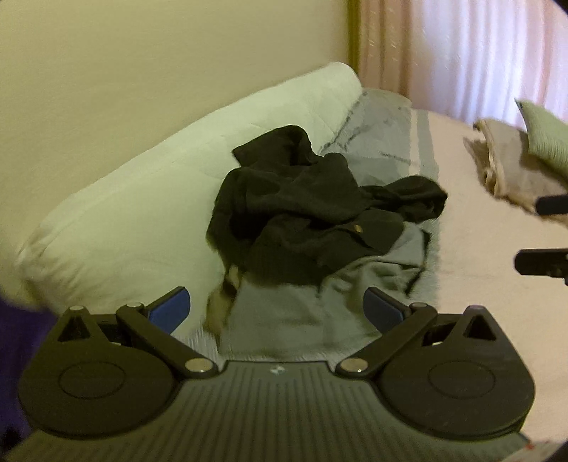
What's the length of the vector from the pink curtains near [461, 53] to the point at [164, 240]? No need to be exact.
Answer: 195 cm
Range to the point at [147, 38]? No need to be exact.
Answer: 33 cm
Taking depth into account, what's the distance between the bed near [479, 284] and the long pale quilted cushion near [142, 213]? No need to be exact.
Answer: 65 cm
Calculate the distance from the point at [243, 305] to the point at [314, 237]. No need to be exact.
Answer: 14 cm
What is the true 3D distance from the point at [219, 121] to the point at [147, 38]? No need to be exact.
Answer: 23 cm
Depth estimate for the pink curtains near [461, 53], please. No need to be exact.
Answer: 111 cm
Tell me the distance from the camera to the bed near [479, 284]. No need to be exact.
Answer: 47 cm
